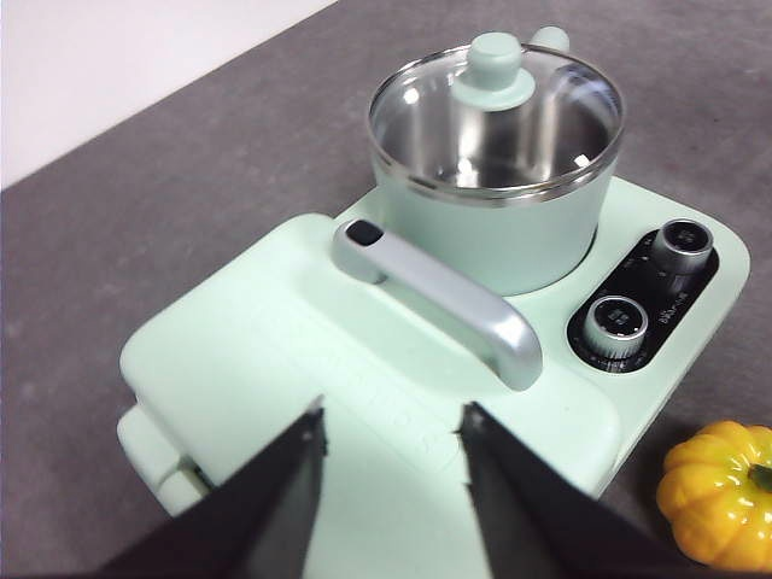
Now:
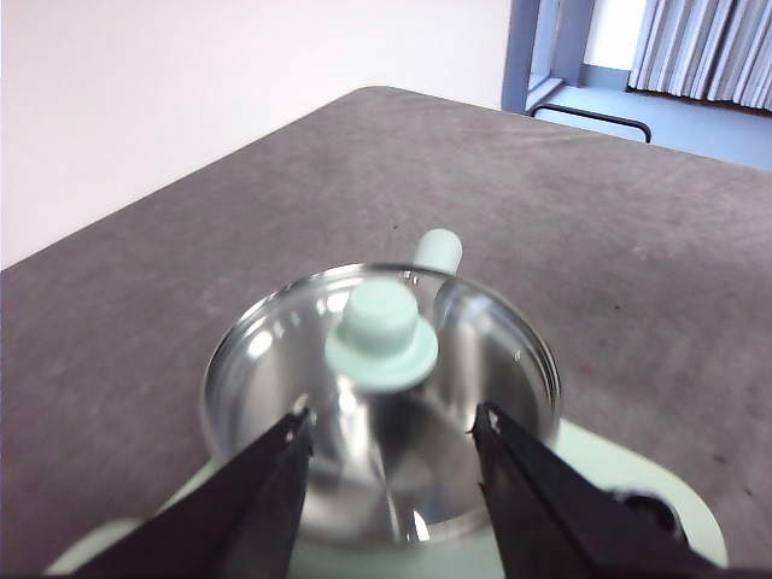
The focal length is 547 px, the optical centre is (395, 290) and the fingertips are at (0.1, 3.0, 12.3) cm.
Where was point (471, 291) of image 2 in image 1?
[568, 65]
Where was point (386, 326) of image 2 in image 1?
[498, 60]
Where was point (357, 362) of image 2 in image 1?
[474, 93]
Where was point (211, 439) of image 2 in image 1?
[376, 165]
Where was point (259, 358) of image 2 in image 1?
[411, 106]
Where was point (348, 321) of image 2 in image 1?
[470, 59]
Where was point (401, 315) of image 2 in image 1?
[509, 54]
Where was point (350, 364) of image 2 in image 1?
[469, 95]
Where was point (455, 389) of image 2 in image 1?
[538, 154]
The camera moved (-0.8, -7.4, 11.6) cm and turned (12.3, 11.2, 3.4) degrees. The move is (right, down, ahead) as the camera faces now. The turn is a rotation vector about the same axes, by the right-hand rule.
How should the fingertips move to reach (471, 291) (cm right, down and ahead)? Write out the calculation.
Match in image 1: (568, 65)
Lens distortion: small
Without the rotation = (568, 65) rotated by (-12.3, -11.2, -3.4) degrees = (440, 193)
Shift in y = 193 - 291 = -98 px
Pixels from centre = 193 - 290 = -97 px
Depth = (focal length · move down - pixels from centre · move ahead) / shift = (547 · (-7.4) - (-97) · 11.6) / (-98) = (-4047.8 - (-1125.2)) / (-98) = -2922.6 / (-98) = 29.8 cm
Right of the camera = (x - centre x) · depth / focal length = (471 - 395) · 29.8 / 547 = 4.1 cm
Down from the camera = (y - centre y) · depth / focal length = (291 - 290) · 29.8 / 547 = 0.1 cm
Offset = (right, down, depth) - fingertips = (4.1, 0.1, 29.8) - (0.1, 3.0, 12.3) = (4.0, -2.9, 17.5) cm
Would the fingertips close on that exact spot? no
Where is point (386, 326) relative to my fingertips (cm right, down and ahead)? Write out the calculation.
Match in image 1: (498, 60)
Lens distortion: small
Without the rotation = (498, 60) rotated by (-12.3, -11.2, -3.4) degrees = (377, 189)
Shift in y = 189 - 326 = -137 px
Pixels from centre = 189 - 290 = -101 px
Depth = (focal length · move down - pixels from centre · move ahead) / shift = (547 · (-7.4) - (-101) · 11.6) / (-137) = (-4047.8 - (-1171.6)) / (-137) = -2876.2 / (-137) = 21.0 cm
Right of the camera = (x - centre x) · depth / focal length = (386 - 395) · 21.0 / 547 = -0.3 cm
Down from the camera = (y - centre y) · depth / focal length = (326 - 290) · 21.0 / 547 = 1.4 cm
Offset = (right, down, depth) - fingertips = (-0.3, 1.4, 21.0) - (0.1, 3.0, 12.3) = (-0.4, -1.6, 8.7) cm
Would the fingertips close on that exact spot? no
